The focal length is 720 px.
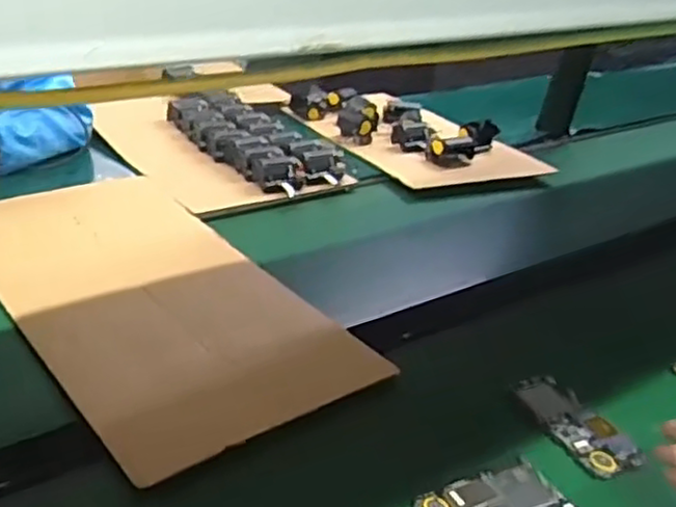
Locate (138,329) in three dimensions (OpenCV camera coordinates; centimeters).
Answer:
(-20.7, 8.0, 73.3)

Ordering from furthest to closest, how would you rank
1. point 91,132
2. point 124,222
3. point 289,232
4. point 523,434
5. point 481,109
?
point 481,109 → point 91,132 → point 289,232 → point 124,222 → point 523,434

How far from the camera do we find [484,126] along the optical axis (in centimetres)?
136.5

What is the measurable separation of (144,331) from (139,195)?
33.1cm

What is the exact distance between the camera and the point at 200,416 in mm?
649

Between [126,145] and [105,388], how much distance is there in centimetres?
60.0

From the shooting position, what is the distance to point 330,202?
3.615 ft

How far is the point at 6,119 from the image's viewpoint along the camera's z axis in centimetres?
99.2

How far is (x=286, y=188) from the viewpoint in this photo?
1.059 meters

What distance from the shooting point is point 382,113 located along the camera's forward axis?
4.799 ft

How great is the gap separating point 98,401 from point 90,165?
2.029ft

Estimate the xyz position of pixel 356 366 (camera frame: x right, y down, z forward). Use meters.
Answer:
(0.017, 0.112, 0.735)

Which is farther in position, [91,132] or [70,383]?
[91,132]

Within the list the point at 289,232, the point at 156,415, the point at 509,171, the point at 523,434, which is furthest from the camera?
the point at 509,171

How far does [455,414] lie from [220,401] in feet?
0.730

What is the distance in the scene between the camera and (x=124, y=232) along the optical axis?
0.904 metres

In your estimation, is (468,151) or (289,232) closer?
(289,232)

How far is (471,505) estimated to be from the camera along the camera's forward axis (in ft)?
2.016

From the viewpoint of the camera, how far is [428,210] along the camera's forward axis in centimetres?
116.3

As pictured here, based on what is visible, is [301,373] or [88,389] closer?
[88,389]

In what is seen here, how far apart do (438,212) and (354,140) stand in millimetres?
240

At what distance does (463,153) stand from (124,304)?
2.408 feet

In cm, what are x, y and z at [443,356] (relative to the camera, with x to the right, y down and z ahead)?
(10.7, 10.7, 77.9)
